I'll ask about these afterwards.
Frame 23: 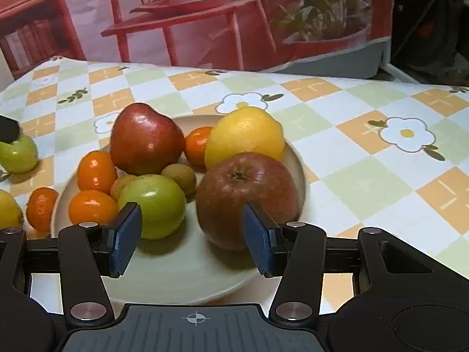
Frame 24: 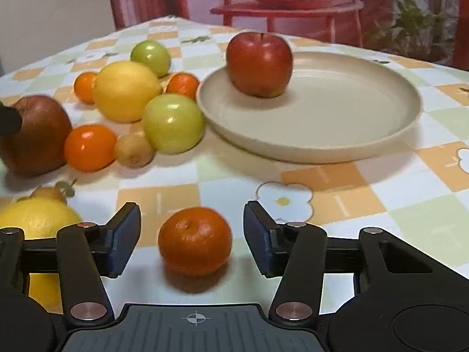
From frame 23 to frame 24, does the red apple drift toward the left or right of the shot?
right
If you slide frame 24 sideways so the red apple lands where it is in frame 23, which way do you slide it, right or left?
left
